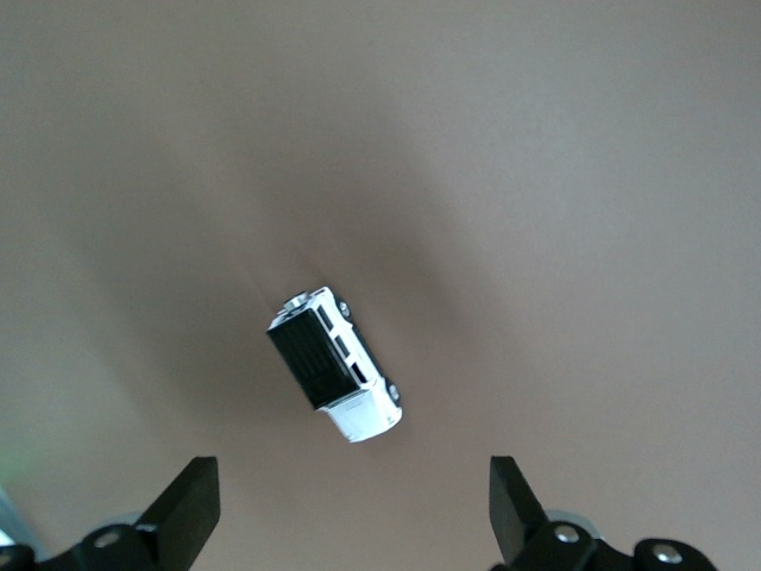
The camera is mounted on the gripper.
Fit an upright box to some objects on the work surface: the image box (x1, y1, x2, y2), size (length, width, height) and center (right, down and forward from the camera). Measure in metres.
1. white toy car: [268, 287, 402, 443], [0.123, 0.052, 0.047], [-0.032, 0.061, 0.361] m

